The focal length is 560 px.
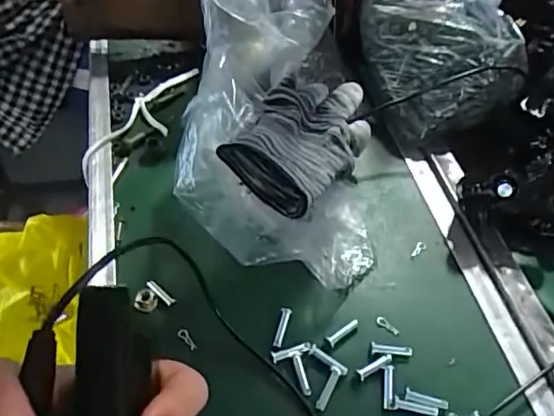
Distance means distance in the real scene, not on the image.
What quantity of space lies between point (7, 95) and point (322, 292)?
2.019ft

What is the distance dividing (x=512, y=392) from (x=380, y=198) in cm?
17.4

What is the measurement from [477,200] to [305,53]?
21.0cm

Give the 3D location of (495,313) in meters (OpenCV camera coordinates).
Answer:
(0.156, 0.075, 0.401)

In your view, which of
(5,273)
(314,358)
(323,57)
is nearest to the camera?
(314,358)

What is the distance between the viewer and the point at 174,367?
22.7cm

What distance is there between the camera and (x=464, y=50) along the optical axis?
0.486 m

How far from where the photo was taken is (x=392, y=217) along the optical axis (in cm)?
44.9

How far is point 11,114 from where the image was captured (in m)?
0.828

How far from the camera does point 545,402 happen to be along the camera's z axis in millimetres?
355

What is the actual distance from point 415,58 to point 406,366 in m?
0.272

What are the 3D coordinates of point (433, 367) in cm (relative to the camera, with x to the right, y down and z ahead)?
(10.3, 10.5, 37.0)

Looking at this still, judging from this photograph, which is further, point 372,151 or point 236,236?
point 372,151

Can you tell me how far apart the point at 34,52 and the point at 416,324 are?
2.079 feet

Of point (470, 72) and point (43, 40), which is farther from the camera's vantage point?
point (43, 40)

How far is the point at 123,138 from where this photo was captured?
19.05 inches

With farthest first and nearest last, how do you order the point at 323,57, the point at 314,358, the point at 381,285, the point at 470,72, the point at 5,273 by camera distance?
the point at 5,273 > the point at 323,57 > the point at 470,72 > the point at 381,285 > the point at 314,358

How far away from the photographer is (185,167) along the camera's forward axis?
412 millimetres

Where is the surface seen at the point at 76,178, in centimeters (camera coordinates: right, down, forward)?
(-49.3, -7.3, 137.8)

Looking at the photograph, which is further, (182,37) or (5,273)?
(5,273)

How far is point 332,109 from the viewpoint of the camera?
47.7 cm

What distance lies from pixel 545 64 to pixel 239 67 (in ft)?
0.911

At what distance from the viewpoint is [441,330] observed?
391 mm
